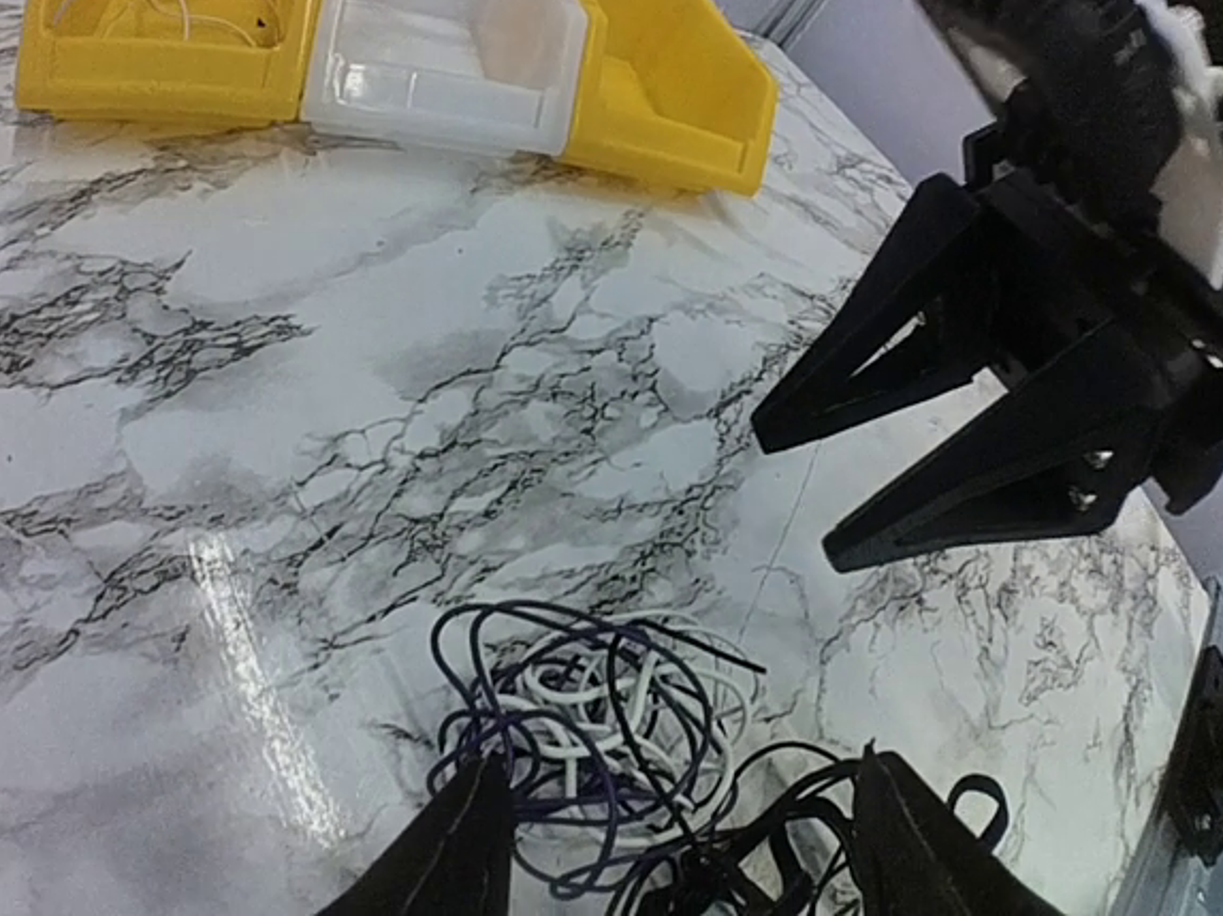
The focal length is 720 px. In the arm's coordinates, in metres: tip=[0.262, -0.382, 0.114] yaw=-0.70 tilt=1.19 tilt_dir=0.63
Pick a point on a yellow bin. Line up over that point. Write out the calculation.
Yellow bin: at (643, 92)
Where the gripper would land: (483, 841)
Gap right in the image ~ 0.034 m
Gap up in the image ~ 0.435 m
Image right, in the arm's axes = (cos(yaw), sin(yaw)) = (cos(-0.70), sin(-0.70)) = (0.765, -0.644)
Image up, in the arm's axes = (-sin(yaw), cos(yaw)) = (0.644, 0.765)
Move = gap right * image right + gap up * image up = 0.034 * (0.765, -0.644) + 0.435 * (0.644, 0.765) = (0.306, 0.311) m
Target = tip + move = (0.262, -0.382) + (0.306, 0.311) = (0.568, -0.071) m
Distance to move = sqrt(0.306**2 + 0.311**2) = 0.436 m
Lined up before the move (within 0.02 m)? 0.436 >= 0.02, so no
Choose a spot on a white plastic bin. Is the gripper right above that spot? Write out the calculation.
White plastic bin: at (453, 24)
Where the gripper would land: (483, 841)
Gap right in the image ~ -0.099 m
Gap up in the image ~ 0.412 m
Image right, in the arm's axes = (cos(yaw), sin(yaw)) = (cos(-0.70), sin(-0.70)) = (0.765, -0.644)
Image up, in the arm's axes = (-sin(yaw), cos(yaw)) = (0.644, 0.765)
Move = gap right * image right + gap up * image up = -0.099 * (0.765, -0.644) + 0.412 * (0.644, 0.765) = (0.190, 0.379) m
Target = tip + move = (0.262, -0.382) + (0.190, 0.379) = (0.452, -0.003) m
Distance to move = sqrt(0.190**2 + 0.379**2) = 0.424 m
Lined up (within 0.02 m)? 0.424 >= 0.02, so no
